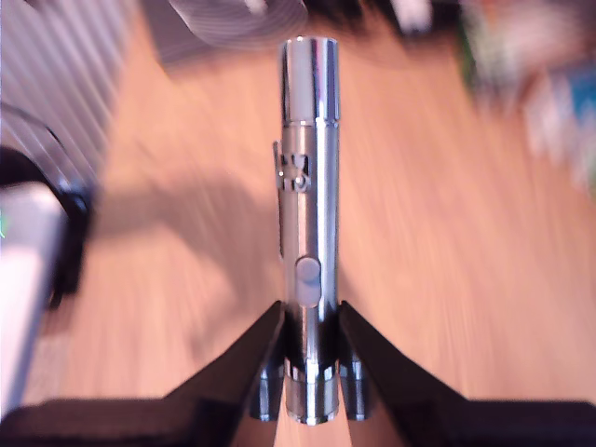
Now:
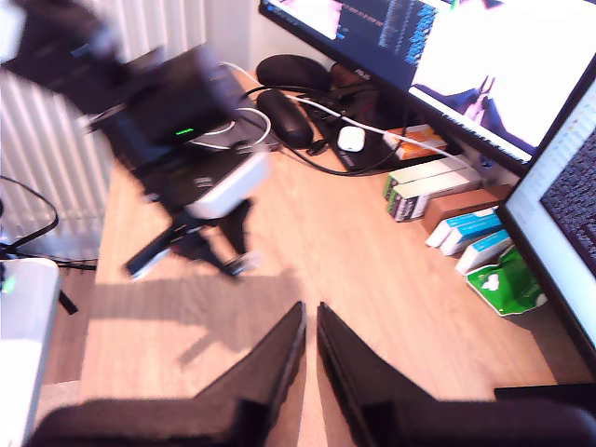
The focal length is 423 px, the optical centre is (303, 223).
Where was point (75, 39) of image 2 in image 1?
moved
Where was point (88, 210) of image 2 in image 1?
hidden
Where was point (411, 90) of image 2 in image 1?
out of view
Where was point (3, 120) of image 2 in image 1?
[31, 54]
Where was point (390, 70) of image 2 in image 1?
out of view
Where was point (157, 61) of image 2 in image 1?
out of view
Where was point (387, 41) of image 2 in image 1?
out of view
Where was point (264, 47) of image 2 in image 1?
out of view
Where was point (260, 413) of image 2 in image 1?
on the gripper
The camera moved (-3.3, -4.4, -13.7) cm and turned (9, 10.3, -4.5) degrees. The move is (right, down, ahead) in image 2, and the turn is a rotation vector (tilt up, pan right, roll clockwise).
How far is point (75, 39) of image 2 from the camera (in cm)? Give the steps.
Same point in image 1: it moved, so can't triangulate
Estimated depth ≈ 27.8 cm
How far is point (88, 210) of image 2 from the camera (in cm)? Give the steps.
Same point in image 1: hidden, so can't triangulate
Estimated depth ≈ 128.9 cm
